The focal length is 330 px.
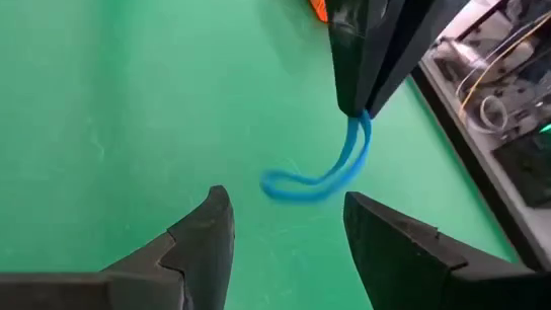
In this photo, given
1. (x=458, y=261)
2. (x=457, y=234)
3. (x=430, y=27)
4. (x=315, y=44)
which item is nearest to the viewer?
(x=458, y=261)

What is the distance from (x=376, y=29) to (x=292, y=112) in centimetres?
20.6

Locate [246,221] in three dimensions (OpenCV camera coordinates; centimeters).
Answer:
(-2.1, 4.7, 23.3)

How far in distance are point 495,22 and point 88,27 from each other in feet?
11.905

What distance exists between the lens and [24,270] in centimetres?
15.8

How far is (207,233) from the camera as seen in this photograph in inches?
2.86

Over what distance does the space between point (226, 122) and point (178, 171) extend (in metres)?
0.064

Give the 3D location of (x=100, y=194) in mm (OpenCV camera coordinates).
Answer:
(-105, 24, 194)

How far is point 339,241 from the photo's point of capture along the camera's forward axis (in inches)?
10.39

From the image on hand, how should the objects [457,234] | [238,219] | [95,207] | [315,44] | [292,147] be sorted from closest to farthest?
[95,207], [238,219], [292,147], [457,234], [315,44]

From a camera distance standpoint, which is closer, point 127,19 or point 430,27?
point 430,27

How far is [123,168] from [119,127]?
0.105ft

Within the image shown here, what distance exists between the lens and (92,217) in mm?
186

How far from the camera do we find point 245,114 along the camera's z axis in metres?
0.284

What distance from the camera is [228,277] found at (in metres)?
0.095

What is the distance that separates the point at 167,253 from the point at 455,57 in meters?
3.164

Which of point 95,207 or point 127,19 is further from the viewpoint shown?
point 127,19

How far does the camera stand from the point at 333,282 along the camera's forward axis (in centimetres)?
24.2

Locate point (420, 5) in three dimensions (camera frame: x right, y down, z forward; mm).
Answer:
(48, -50, 109)

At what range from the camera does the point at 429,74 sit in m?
0.466

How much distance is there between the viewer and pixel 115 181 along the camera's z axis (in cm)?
20.2

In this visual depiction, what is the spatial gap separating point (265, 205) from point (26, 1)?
0.773ft

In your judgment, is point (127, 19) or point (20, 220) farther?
point (127, 19)
